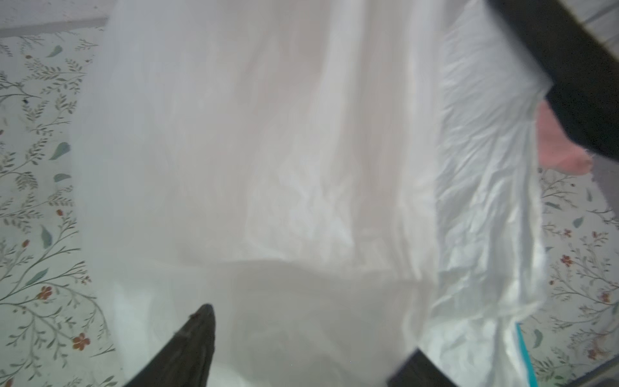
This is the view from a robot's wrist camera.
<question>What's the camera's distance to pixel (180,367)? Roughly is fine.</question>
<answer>0.07 metres</answer>
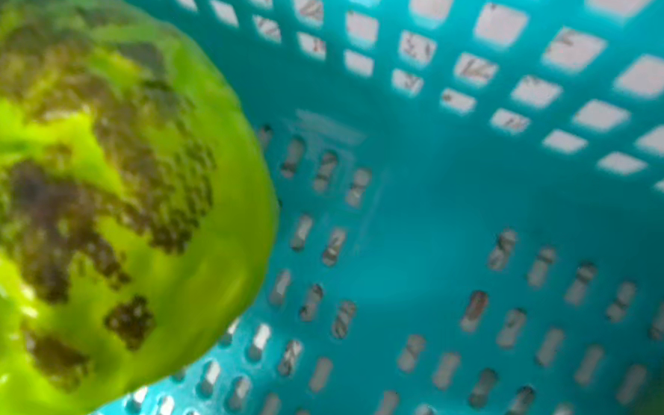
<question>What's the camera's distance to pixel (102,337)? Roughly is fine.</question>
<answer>0.07 metres</answer>
